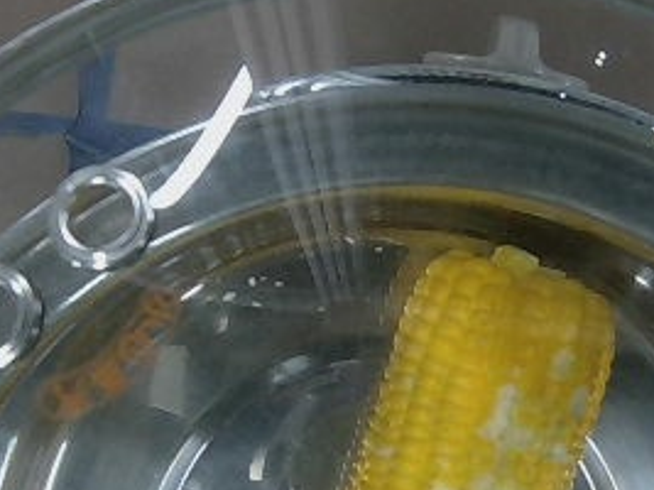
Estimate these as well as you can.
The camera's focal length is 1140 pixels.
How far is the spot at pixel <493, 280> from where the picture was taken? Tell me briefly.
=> The depth is 253 millimetres.
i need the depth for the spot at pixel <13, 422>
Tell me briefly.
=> It's 210 millimetres away.
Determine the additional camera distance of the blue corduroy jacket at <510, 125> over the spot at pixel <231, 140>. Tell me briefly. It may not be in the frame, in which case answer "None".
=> None
